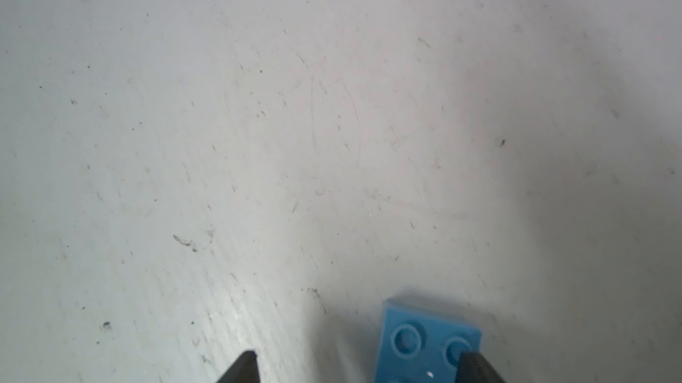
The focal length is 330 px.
How close are the fingertips to the small blue brick at pixel column 424, row 342, distance-wise, in centimeters? Leave out the unit.
=> 2.6
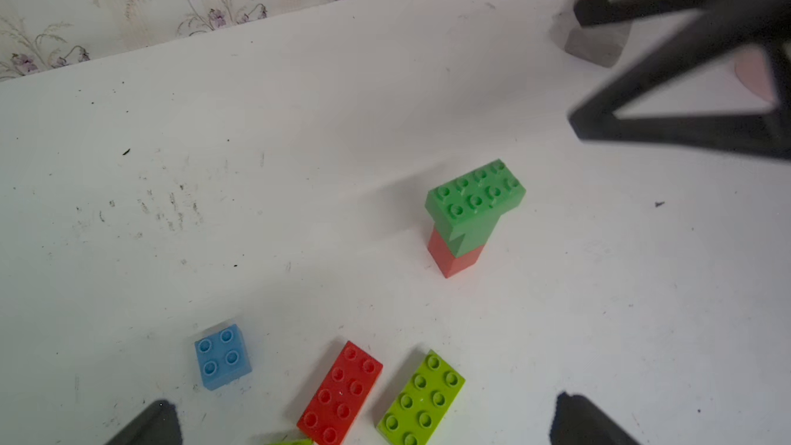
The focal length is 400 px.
How close are the fingertips to the small green brick at pixel column 425, row 398, distance-wise, in centimeters? Leave out the unit.
=> 20.5
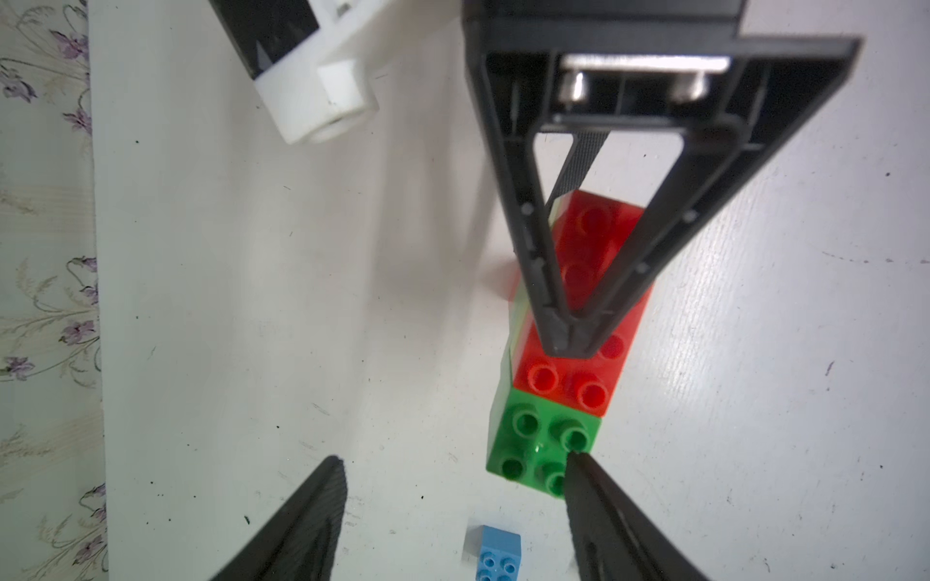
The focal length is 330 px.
How close are the fingertips to the small blue brick at pixel column 499, row 555, distance-wise, in centimeters? Leave out the unit.
=> 21.8
